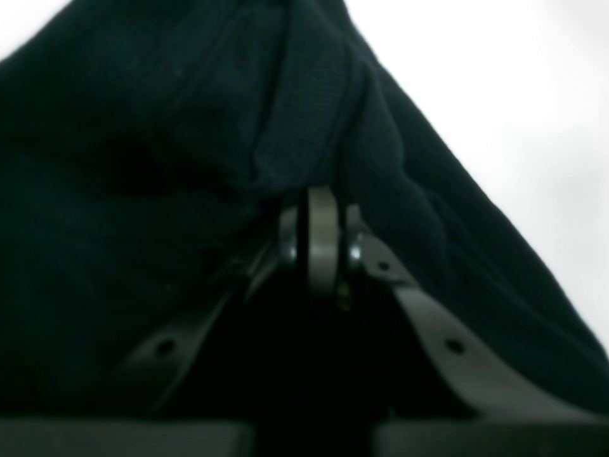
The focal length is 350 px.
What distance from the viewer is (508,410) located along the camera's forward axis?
0.156ft

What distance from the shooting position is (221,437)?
4.1 cm

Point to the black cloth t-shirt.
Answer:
[92, 190]

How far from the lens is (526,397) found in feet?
0.165

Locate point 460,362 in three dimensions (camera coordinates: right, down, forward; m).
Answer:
(0.027, 0.023, 0.058)

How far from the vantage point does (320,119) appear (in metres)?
0.123

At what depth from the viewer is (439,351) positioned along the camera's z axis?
0.197 ft

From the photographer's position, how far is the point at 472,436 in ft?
0.126

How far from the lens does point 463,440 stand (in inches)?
1.52

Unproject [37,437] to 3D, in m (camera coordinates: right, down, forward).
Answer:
(-0.031, 0.024, 0.040)

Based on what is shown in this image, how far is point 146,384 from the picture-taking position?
5.3cm

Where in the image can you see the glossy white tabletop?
(569, 94)
